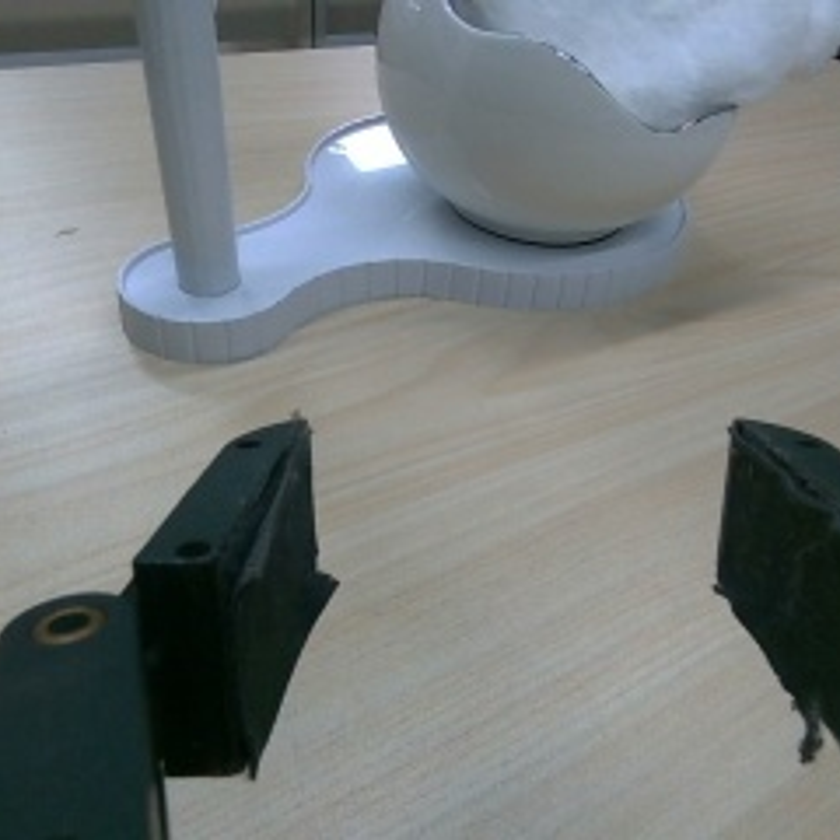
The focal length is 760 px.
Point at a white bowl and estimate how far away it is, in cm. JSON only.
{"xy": [516, 134], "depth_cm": 24.2}
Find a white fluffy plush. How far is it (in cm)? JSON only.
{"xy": [687, 57], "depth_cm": 25.4}
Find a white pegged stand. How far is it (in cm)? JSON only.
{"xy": [369, 239], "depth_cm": 28.2}
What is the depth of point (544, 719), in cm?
15.9
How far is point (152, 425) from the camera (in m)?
0.21
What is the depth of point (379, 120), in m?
0.38
